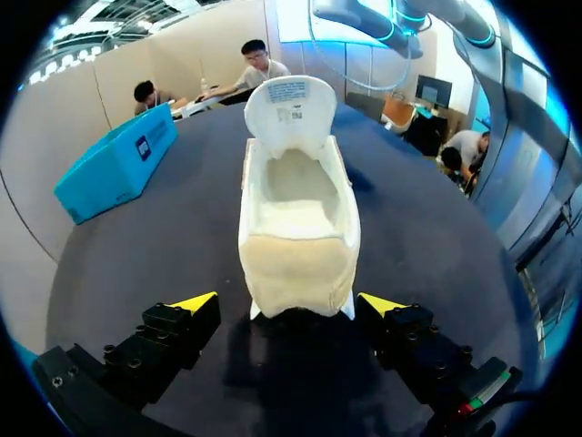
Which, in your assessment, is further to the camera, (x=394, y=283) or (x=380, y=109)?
(x=380, y=109)

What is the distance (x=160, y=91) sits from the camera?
1.277 metres

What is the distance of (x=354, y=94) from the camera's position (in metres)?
1.210

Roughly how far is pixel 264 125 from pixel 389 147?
13.57 inches

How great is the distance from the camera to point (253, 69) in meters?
1.293

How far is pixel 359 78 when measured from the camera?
1576 millimetres

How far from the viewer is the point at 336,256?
86 mm

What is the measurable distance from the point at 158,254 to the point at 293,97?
0.817 feet

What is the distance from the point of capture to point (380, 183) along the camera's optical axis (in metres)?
0.284

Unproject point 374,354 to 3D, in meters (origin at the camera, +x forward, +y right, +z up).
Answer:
(0.131, 0.076, -0.118)

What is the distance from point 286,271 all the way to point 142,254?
9.93 inches

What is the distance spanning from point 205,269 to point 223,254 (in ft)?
0.089

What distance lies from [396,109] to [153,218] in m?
1.845

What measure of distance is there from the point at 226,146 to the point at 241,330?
0.403 metres

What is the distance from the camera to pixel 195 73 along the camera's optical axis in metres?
1.476

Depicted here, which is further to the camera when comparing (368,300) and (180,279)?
(180,279)

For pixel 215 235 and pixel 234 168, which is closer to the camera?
pixel 215 235

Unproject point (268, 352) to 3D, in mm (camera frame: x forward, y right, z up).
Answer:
(142, -18, -114)

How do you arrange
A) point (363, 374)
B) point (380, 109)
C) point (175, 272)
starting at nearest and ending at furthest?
point (363, 374) < point (175, 272) < point (380, 109)

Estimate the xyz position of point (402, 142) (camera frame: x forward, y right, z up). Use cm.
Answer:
(39.6, 28.6, 20.4)

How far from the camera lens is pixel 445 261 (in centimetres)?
17.9

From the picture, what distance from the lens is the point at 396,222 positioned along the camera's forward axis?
22.7 cm

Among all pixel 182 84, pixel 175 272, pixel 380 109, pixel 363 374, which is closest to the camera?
pixel 363 374
